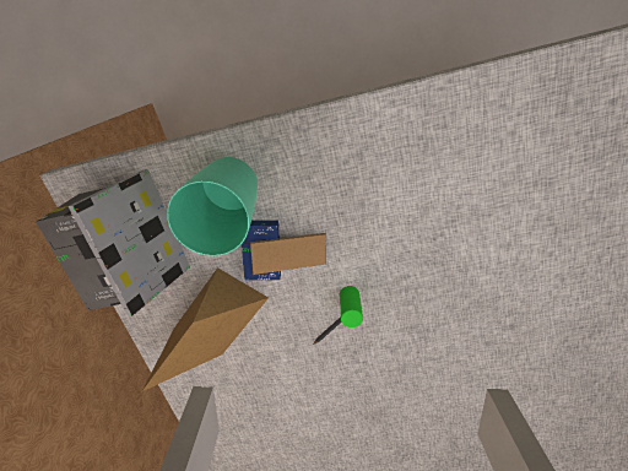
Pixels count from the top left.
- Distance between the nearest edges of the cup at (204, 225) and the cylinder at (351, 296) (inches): 7
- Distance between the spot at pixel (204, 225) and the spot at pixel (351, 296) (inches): 9
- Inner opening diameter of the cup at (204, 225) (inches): 3
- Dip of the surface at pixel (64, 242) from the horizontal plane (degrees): 0
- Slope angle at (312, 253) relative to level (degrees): 16
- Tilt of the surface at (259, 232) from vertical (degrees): 88
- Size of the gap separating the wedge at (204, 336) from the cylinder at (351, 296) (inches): 4
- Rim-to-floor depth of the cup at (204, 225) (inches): 4
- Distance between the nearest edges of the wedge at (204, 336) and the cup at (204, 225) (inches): 3
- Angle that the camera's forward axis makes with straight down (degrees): 26
